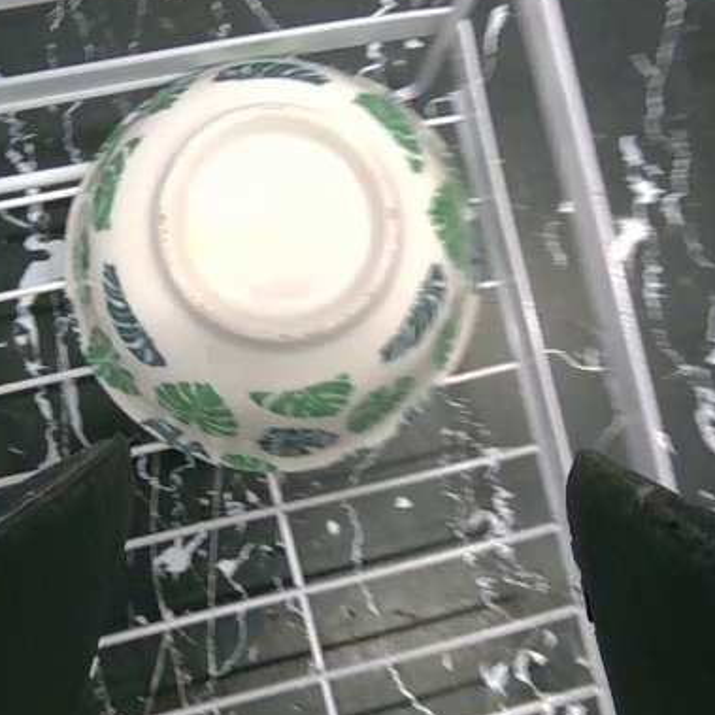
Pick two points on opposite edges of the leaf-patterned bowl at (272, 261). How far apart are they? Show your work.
Real size ≈ 11.0 cm
Opposite edges: (270, 59), (270, 472)
Size in the image = 472 - 59 = 413 px
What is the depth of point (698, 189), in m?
0.282
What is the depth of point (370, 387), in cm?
18.3
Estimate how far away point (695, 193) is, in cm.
28.2
